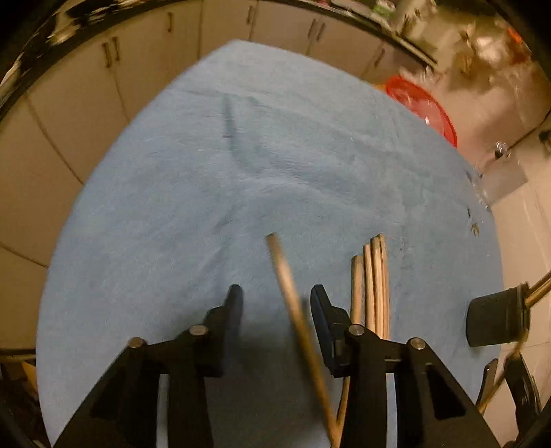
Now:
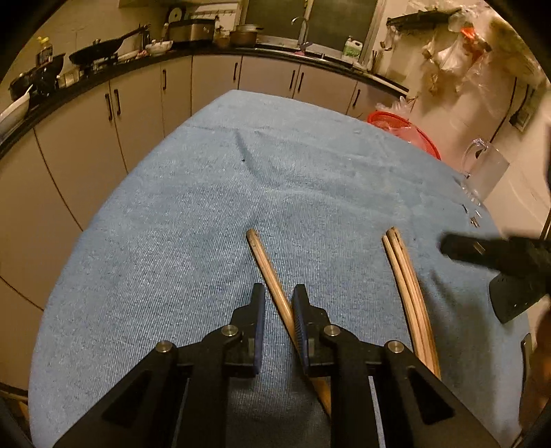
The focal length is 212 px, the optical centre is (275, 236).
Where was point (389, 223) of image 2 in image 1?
[378, 227]
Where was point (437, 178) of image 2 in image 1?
[447, 171]
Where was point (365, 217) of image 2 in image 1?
[351, 218]
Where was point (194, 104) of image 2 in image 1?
[203, 45]
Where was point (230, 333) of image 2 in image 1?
on the gripper
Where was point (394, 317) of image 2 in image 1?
hidden
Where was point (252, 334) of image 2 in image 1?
on the gripper
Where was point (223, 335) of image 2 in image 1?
on the gripper
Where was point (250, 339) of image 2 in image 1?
on the gripper
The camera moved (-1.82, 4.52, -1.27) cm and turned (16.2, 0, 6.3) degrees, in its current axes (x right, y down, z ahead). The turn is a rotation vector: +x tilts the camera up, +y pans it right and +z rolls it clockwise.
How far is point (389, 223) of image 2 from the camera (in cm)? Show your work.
Match in image 1: (378, 227)
Lens distortion: too large to triangulate
Estimated depth ≈ 19.3 cm
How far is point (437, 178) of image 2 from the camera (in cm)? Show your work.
Match in image 1: (447, 171)
Lens distortion: too large to triangulate
Estimated depth ≈ 32.1 cm
